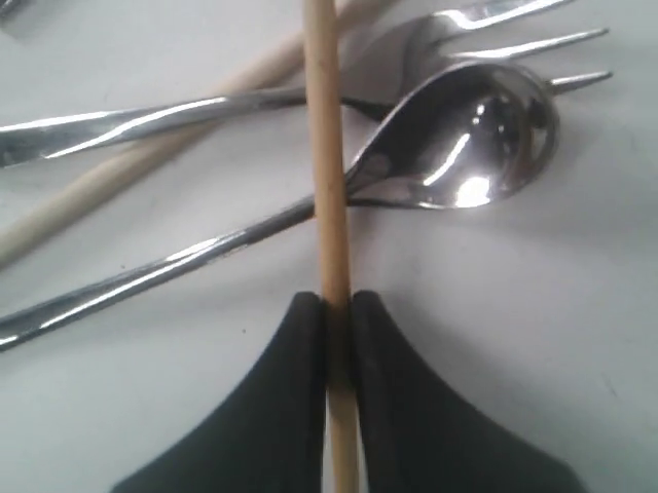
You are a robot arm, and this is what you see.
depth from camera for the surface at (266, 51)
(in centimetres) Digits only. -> 13.6
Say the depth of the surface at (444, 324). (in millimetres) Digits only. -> 137
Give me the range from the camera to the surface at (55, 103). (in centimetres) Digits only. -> 14.7
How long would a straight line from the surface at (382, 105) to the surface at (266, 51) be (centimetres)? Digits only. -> 3.6
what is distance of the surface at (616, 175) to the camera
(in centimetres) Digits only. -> 12.6
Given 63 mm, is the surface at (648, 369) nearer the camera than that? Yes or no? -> No.
